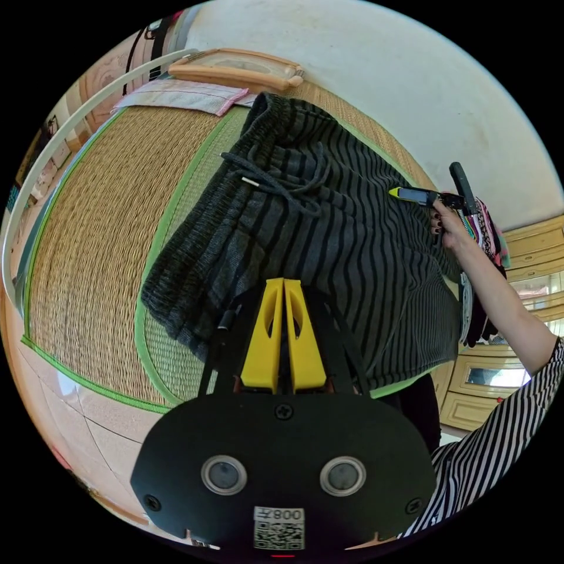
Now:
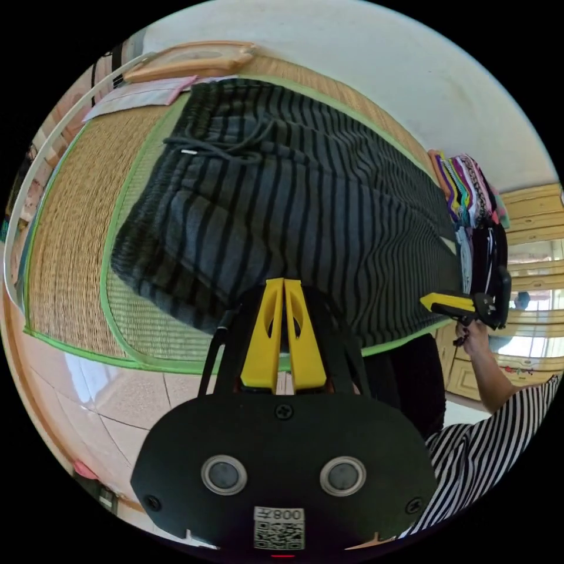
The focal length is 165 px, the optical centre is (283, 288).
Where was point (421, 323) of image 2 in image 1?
[425, 366]
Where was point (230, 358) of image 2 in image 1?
on the gripper
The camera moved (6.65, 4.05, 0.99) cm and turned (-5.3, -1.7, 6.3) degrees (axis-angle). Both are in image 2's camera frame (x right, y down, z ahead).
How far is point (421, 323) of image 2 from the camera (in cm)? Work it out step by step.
In image 1: (425, 366)
Lens distortion: too large to triangulate
Depth: about 30.1 cm
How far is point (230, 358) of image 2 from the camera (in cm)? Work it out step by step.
In image 1: it moves with the camera, so can't triangulate
Depth: about 7.0 cm
